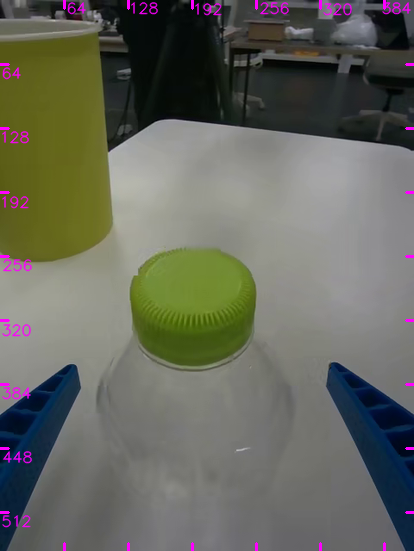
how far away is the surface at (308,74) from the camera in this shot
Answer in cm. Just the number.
523.5
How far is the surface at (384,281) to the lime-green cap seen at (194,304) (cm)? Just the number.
38.0
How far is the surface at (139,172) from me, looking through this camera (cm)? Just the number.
62.3
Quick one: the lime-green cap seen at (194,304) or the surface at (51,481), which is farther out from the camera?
surface at (51,481)
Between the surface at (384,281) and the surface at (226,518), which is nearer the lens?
surface at (226,518)
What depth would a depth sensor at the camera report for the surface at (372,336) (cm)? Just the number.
33.1
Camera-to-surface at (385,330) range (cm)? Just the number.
33.7
